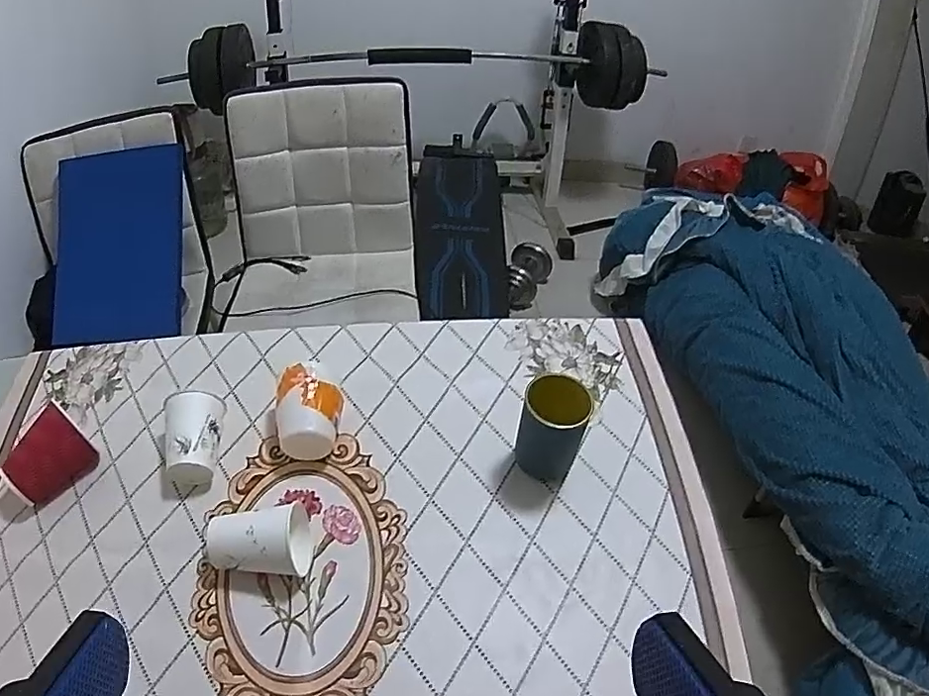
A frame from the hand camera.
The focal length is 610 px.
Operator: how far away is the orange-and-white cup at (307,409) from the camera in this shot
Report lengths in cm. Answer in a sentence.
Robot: Measured from the camera, the orange-and-white cup at (307,409) is 62.1 cm away.
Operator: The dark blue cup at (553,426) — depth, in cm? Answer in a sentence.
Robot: The dark blue cup at (553,426) is at a depth of 55.2 cm.
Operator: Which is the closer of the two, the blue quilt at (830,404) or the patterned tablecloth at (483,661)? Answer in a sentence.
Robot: Measured from the camera, the closer of the blue quilt at (830,404) and the patterned tablecloth at (483,661) is the patterned tablecloth.
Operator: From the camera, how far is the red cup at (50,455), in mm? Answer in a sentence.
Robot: The z-distance from the camera to the red cup at (50,455) is 607 mm.
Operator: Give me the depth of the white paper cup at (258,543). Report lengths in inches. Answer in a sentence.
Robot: The camera is separated from the white paper cup at (258,543) by 21.1 in.
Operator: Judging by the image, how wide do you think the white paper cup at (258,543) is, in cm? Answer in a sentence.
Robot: For the white paper cup at (258,543), the width is 6.2 cm.
